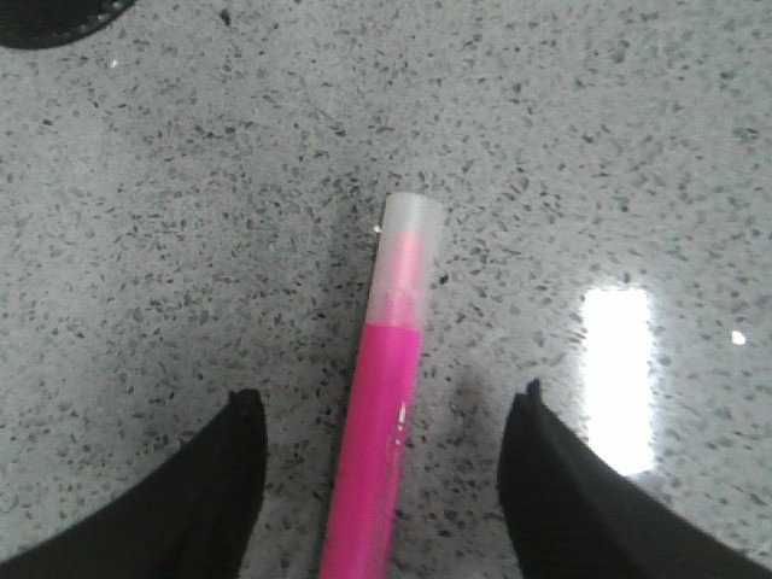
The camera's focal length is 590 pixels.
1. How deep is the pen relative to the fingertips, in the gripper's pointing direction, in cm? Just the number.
3.3
